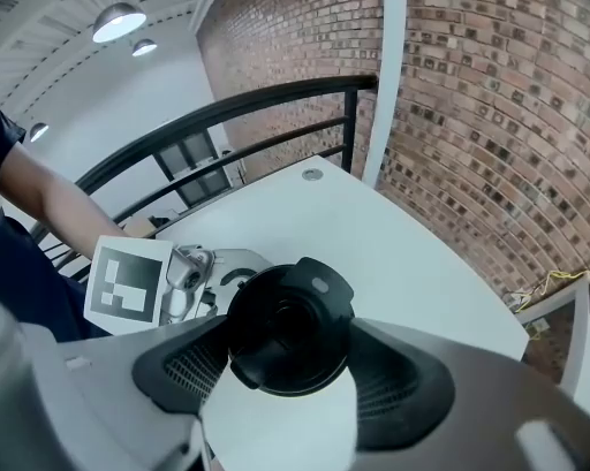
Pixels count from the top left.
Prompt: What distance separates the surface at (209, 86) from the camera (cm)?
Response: 311.2 centimeters

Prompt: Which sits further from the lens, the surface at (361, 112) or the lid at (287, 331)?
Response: The surface at (361, 112)

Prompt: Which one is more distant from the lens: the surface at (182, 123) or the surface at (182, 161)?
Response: The surface at (182, 161)

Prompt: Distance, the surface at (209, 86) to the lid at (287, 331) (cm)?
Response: 510.7 centimeters

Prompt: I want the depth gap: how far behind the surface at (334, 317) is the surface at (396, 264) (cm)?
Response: 21.9 centimeters

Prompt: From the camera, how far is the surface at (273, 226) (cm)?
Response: 40.7 centimeters

